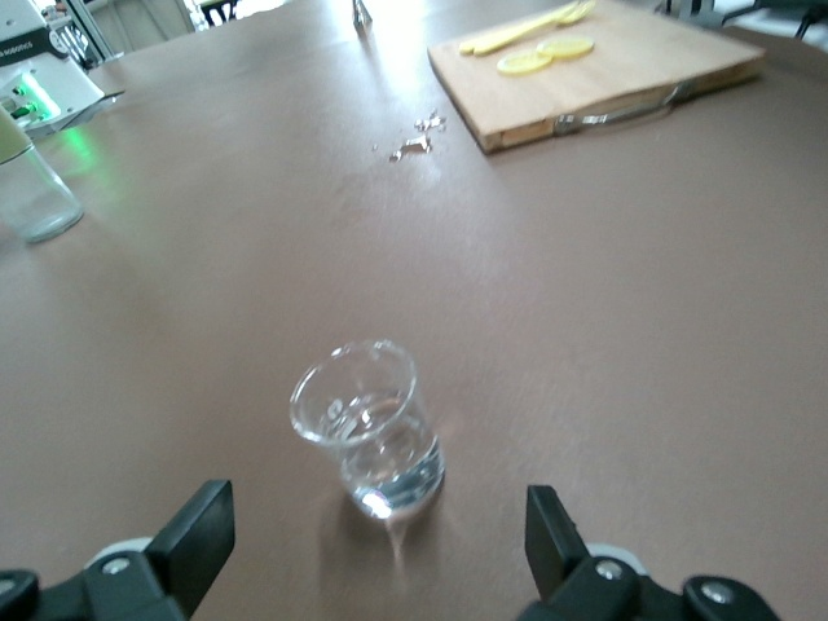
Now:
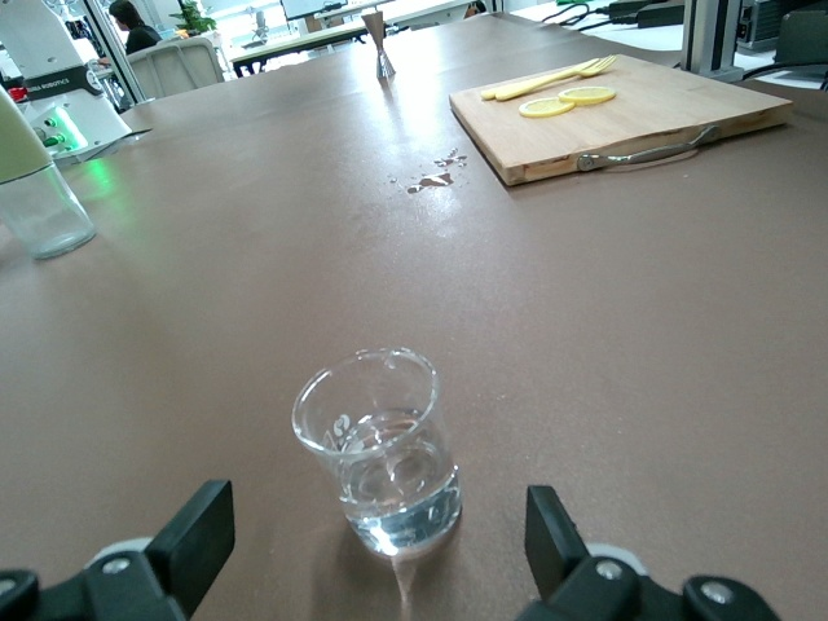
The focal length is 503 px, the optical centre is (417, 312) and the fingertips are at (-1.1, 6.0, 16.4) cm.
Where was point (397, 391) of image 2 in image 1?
[382, 378]
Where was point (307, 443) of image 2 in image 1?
[305, 436]
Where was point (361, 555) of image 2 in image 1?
[359, 518]
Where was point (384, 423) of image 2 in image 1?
[372, 403]
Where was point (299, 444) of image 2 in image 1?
[299, 435]
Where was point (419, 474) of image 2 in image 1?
[407, 446]
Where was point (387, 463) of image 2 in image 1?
[377, 440]
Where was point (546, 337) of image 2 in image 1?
[520, 310]
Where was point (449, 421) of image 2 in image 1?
[431, 396]
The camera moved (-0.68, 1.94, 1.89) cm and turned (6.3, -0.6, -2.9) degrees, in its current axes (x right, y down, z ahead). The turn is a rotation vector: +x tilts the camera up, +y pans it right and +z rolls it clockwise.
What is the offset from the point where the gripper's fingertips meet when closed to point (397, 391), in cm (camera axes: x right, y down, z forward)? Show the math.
Match in image 1: (382, 378)
Lens distortion: small
Without the rotation = (382, 378) rotated by (-6.3, 0.6, 2.9) degrees = (382, 433)
Shift in y = 433 - 391 = 42 px
Pixels from centre = 433 - 312 = 121 px
Depth = (focal length * move down - pixels from centre * move ahead) / shift = (503 * 1.94 - 121 * 1.89) / 42 = (975.82 - 228.69) / 42 = 747.13 / 42 = 17.8 cm
Right of the camera = (x - centre x) * depth / focal length = (397 - 417) * 17.8 / 503 = -0.7 cm
Down from the camera = (y - centre y) * depth / focal length = (391 - 312) * 17.8 / 503 = 2.8 cm
From the fingertips = (right, down, depth) - fingertips = (-0.7, 2.8, 17.8) - (-1.1, 6.0, 16.4) = (0.4, -3.2, 1.4) cm
Between the fingers? no
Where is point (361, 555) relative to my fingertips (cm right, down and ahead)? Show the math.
Match in image 1: (359, 518)
Lens distortion: small
Without the rotation = (359, 518) rotated by (-6.3, 0.6, 2.9) degrees = (349, 582)
Shift in y = 582 - 555 = 27 px
Pixels from centre = 582 - 312 = 270 px
Depth = (focal length * move down - pixels from centre * move ahead) / shift = (503 * 1.94 - 270 * 1.89) / 27 = (975.82 - 510.3) / 27 = 465.52 / 27 = 17.2 cm
Right of the camera = (x - centre x) * depth / focal length = (361 - 417) * 17.2 / 503 = -1.9 cm
Down from the camera = (y - centre y) * depth / focal length = (555 - 312) * 17.2 / 503 = 8.3 cm
From the fingertips = (right, down, depth) - fingertips = (-1.9, 8.3, 17.2) - (-1.1, 6.0, 16.4) = (-0.8, 2.3, 0.8) cm
Between the fingers? no
